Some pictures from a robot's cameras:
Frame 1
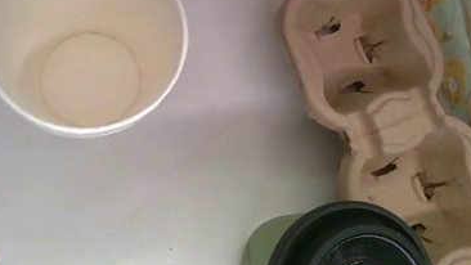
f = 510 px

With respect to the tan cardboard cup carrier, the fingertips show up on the left side of the frame.
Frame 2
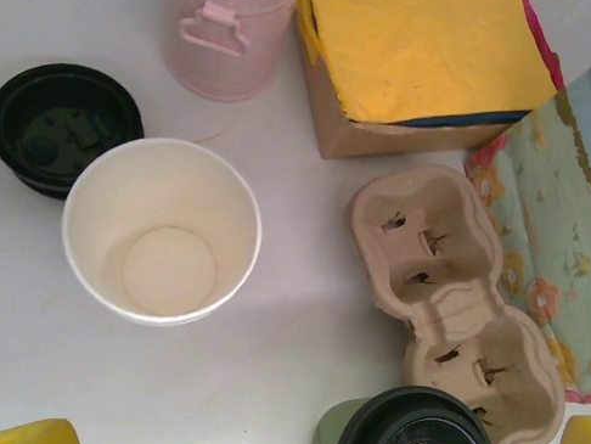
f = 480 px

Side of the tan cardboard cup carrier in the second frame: right.
